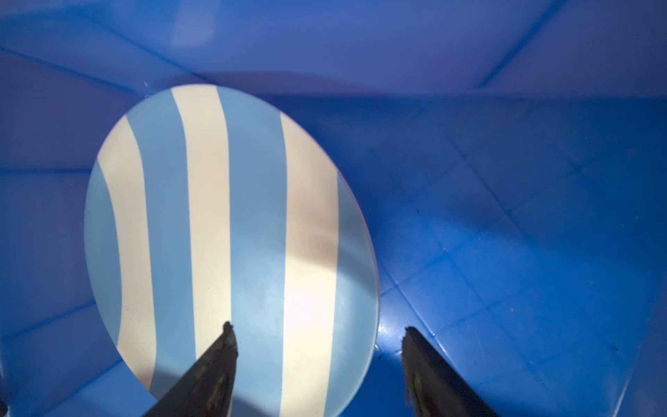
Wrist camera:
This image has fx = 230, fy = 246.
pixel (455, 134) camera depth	12.8 centimetres.
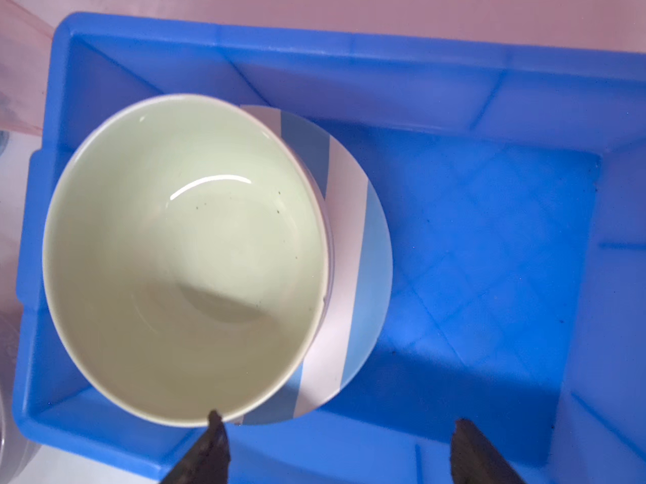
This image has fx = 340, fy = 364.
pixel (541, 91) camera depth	16.6 centimetres.
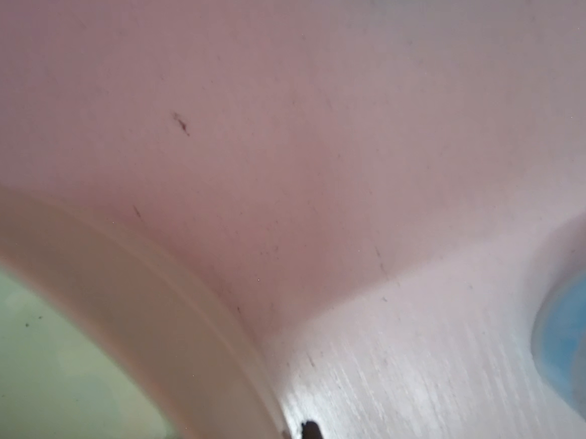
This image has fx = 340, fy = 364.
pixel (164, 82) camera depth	10.8 centimetres.
